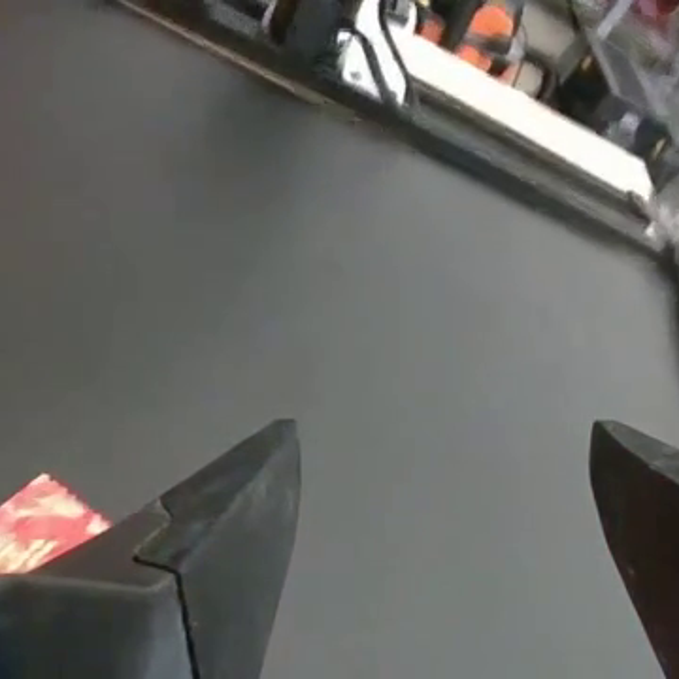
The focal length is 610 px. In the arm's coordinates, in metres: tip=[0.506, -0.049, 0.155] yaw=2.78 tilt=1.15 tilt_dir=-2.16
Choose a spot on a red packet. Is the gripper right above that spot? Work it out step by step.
Red packet: pixel (19, 532)
Where the gripper would land: (227, 663)
Gap right in the picture ≈ -0.078 m
Gap up in the picture ≈ 0.029 m
Picture right, in the arm's axes = (cos(yaw), sin(yaw)) = (cos(2.78), sin(2.78)) = (-0.935, 0.354)
Picture up, in the arm's axes = (-sin(yaw), cos(yaw)) = (-0.354, -0.935)
Move = gap right × picture right + gap up × picture up = -0.078 × (-0.935, 0.354) + 0.029 × (-0.354, -0.935) = (0.063, -0.055) m
New position = tip + move = (0.506, -0.049) + (0.063, -0.055) = (0.569, -0.104) m
Distance to move = √(0.063² + (-0.055)²) = 0.084 m
Lined up (within 0.02 m)? 0.084 ≥ 0.02, so no
